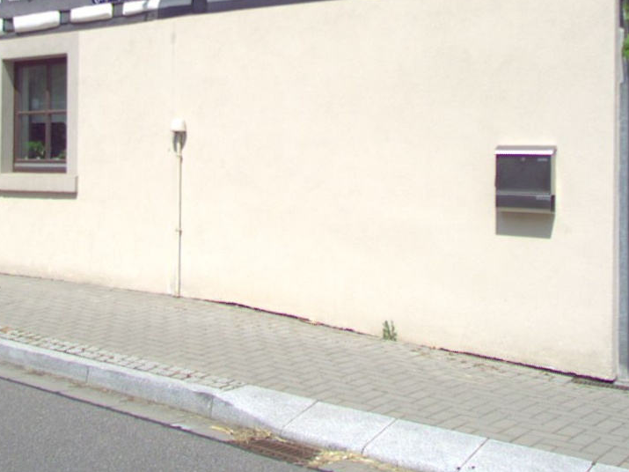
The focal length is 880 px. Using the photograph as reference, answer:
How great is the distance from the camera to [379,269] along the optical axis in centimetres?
680

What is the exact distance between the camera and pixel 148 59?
25.9 feet

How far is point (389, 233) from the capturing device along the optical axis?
6.77 m

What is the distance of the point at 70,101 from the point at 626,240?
5.20 meters

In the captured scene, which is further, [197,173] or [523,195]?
[197,173]

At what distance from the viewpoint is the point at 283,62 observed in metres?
7.14

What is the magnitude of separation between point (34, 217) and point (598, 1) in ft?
18.7

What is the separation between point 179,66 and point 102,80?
936mm

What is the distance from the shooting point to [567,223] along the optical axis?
6.08 meters

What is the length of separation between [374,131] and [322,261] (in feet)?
3.59

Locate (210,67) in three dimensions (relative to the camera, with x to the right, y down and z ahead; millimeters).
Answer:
(-905, -1423, 7514)

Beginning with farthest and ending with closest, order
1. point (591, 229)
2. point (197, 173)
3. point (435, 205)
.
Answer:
point (197, 173), point (435, 205), point (591, 229)

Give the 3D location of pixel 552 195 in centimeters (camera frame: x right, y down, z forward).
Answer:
(157, -27, 602)

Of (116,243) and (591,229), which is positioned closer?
(591,229)

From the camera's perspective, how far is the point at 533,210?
20.4 ft

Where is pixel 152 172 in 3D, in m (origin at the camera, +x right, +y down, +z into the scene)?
(-1.49, -0.56, 7.93)

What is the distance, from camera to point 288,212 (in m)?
7.21

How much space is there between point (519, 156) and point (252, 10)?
2.61 metres

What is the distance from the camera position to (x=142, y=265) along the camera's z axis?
8.02m

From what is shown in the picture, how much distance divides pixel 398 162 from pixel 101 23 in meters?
3.58

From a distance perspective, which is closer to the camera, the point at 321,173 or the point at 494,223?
the point at 494,223

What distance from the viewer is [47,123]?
351 inches

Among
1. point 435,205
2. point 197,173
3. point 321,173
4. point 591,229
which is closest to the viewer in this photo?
point 591,229
